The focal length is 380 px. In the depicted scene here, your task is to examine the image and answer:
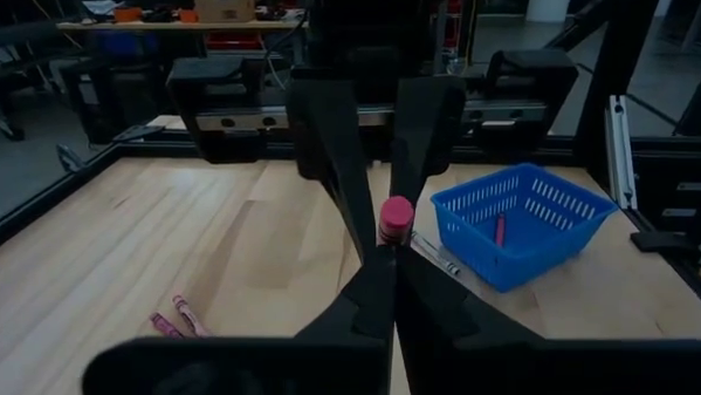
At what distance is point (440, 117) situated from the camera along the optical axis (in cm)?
16.3

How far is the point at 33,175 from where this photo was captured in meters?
2.33

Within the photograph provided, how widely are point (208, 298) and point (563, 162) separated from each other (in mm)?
508

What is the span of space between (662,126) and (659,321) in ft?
10.54

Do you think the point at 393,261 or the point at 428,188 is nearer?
the point at 393,261

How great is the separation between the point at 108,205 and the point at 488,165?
0.53m

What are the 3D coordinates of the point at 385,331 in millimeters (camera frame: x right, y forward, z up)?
(6, 61, -21)

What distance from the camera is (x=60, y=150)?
55.3cm

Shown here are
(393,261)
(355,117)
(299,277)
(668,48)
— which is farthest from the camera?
(668,48)

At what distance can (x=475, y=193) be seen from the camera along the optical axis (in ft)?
1.36

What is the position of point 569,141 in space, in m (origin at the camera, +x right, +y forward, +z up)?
(0.333, 0.562, 0.085)

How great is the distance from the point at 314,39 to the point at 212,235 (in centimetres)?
32.1

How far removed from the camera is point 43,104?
3.50 m

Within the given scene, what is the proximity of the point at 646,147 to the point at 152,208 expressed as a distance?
70.9cm

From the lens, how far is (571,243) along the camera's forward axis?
35.6 centimetres

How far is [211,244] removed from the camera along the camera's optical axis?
1.385ft

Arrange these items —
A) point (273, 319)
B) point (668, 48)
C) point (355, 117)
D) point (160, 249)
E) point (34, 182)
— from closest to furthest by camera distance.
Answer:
1. point (355, 117)
2. point (273, 319)
3. point (160, 249)
4. point (34, 182)
5. point (668, 48)

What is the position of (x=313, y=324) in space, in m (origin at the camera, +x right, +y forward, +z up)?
(-0.006, 0.064, -0.021)

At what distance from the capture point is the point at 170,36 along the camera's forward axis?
2.86m

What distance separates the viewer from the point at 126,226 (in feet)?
1.50

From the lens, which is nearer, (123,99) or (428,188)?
(428,188)

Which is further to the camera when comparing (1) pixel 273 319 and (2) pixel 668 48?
(2) pixel 668 48

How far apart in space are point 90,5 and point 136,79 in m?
0.65
